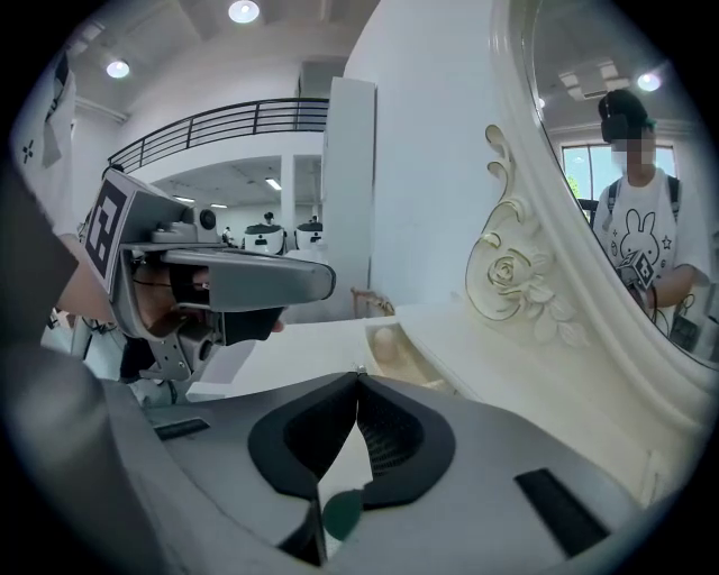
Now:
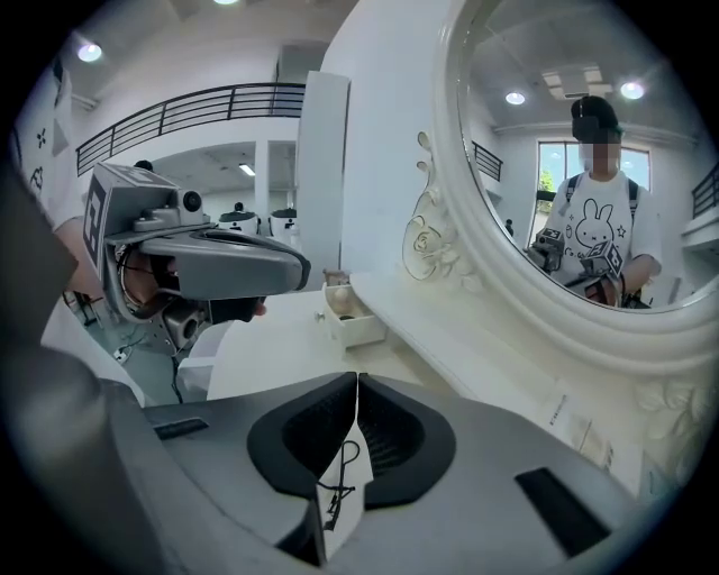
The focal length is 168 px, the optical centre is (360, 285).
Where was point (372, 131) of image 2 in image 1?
[409, 135]
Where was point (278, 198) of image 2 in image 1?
[303, 212]
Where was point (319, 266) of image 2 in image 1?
[346, 284]
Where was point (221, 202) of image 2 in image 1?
[249, 214]
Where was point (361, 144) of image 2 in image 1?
[394, 150]
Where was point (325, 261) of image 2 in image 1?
[352, 278]
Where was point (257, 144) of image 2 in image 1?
[283, 158]
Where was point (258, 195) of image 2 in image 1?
[285, 209]
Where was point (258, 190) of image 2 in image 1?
[285, 203]
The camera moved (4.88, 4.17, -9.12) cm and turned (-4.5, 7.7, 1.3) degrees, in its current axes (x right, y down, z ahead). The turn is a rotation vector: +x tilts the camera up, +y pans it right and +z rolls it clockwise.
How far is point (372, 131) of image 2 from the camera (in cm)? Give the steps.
Match in image 1: (409, 135)
Lens distortion: too large to triangulate
Estimated depth ≈ 52.2 cm
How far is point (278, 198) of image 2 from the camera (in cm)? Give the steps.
Match in image 1: (303, 212)
Lens distortion: too large to triangulate
Estimated depth ≈ 338.1 cm
